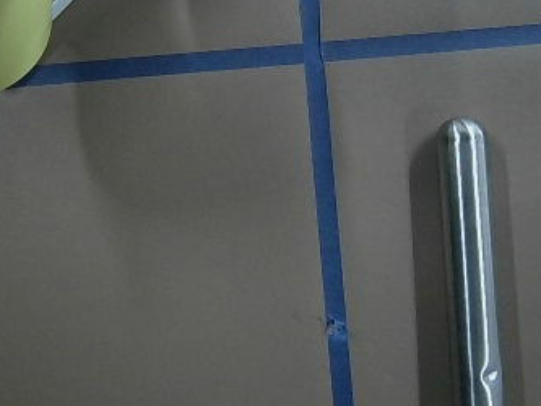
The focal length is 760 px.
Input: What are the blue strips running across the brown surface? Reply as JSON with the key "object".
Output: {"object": "tape"}
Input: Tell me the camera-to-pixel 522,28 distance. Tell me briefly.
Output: Somewhere near 35.9 centimetres.
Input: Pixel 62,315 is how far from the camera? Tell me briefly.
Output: Around 37.3 centimetres.
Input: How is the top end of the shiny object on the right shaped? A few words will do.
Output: Rounded, like a dome
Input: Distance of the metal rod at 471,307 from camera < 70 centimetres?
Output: Yep
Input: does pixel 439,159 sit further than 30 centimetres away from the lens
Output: Yep
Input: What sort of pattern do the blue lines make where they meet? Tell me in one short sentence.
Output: The blue lines cross each other to make a grid-like cross.
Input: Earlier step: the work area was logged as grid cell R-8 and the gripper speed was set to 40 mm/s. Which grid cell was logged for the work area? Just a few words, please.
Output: Grid cell R-8
